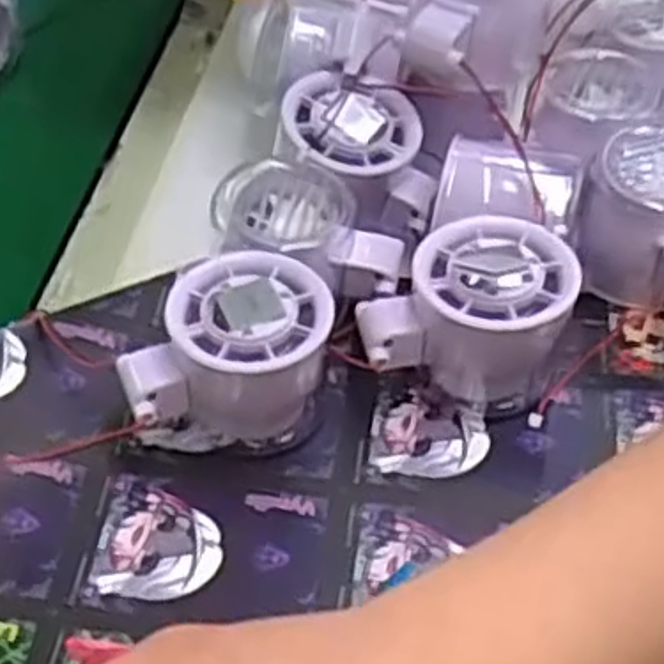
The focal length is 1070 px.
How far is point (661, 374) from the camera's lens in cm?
43.8

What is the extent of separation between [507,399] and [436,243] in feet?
0.219

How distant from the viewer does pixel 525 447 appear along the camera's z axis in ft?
1.358

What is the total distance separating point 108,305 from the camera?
1.455 feet

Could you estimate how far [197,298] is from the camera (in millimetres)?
389

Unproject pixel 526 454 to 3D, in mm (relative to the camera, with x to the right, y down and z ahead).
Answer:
(73, 47, 411)

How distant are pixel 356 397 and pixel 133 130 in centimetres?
21.1

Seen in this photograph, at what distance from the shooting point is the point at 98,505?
38.5 cm

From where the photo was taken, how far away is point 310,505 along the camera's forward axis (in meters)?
0.390

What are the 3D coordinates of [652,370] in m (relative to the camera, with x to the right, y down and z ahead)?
(0.127, 0.017, 0.441)

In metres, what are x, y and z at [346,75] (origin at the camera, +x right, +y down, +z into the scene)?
(0.005, -0.107, 0.470)

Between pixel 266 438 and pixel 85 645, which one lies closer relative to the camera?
pixel 85 645

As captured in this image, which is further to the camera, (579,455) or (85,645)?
(579,455)

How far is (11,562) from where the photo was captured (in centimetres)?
36.4

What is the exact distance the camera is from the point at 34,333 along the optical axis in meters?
0.426

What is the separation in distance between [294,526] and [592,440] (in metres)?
0.120

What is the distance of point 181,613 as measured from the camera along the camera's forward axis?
35.5cm

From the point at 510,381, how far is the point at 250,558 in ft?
0.401

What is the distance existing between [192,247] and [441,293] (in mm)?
128

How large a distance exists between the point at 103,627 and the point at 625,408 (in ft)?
0.709
